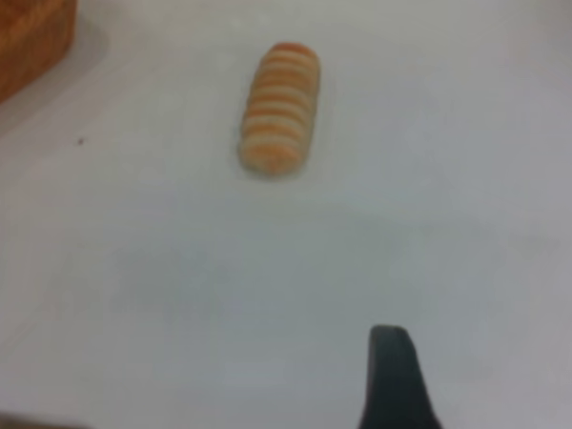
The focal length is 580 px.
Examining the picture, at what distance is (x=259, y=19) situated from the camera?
62.9 cm

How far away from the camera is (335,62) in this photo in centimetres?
60.1

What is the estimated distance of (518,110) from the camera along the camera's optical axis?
57.8cm

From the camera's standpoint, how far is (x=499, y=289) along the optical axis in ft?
1.547

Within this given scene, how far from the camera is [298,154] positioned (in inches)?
19.56

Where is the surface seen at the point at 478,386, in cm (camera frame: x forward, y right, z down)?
(42.8, 14.1, 12.6)

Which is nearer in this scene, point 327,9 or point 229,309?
point 229,309

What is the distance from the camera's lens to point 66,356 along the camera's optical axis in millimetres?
423

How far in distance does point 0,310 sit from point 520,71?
53.4 centimetres

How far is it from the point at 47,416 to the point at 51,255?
127mm

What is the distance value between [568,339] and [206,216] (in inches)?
11.96

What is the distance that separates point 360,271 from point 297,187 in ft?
0.315

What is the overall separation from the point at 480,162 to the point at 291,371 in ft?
0.874

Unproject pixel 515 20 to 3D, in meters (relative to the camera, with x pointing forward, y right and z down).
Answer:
(0.649, 0.252, -0.213)

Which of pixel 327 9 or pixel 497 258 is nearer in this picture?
pixel 497 258

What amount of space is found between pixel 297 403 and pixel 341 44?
377 millimetres

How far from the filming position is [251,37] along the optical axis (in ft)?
2.011

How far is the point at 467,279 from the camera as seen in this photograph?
475mm

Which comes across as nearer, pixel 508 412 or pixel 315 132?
pixel 508 412

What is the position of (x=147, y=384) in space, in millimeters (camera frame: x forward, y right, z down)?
(415, -99, 122)

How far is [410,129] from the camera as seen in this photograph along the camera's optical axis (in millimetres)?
558
